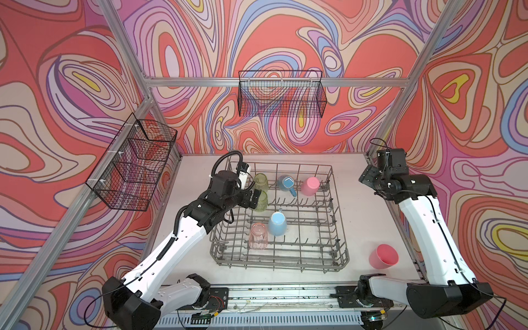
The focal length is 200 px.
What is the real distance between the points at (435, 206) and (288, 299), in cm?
58.3
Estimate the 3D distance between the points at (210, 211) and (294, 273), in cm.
48.4
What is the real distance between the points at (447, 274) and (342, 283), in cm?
48.0
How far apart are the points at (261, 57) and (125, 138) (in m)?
0.643
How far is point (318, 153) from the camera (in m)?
1.273
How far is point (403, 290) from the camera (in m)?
0.498
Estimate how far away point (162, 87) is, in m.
0.955
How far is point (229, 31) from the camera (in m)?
0.803
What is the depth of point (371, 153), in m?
1.270
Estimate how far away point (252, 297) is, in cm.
75.7
